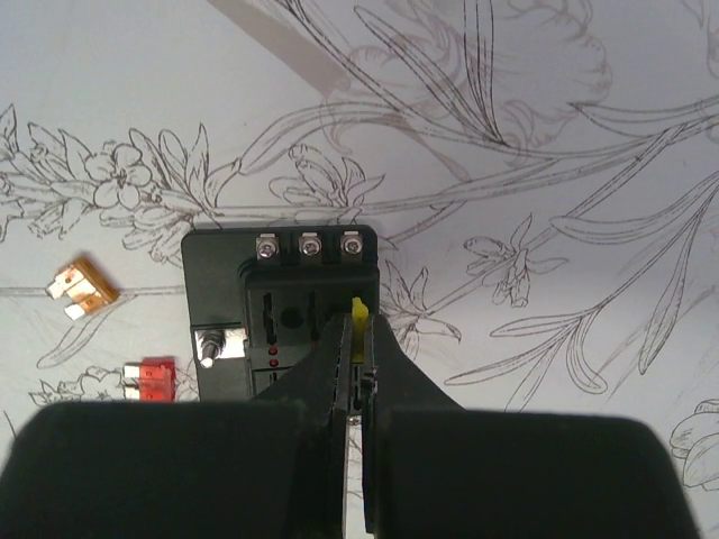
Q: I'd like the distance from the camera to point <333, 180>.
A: Looks like 16.2 centimetres.
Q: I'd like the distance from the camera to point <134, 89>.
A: Looks like 14.3 centimetres.
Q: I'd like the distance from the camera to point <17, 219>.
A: Looks like 14.9 centimetres.
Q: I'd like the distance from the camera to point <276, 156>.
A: Looks like 15.6 centimetres.
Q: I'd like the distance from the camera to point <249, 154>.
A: Looks like 15.4 centimetres.
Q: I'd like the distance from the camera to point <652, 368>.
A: Looks like 21.1 centimetres.
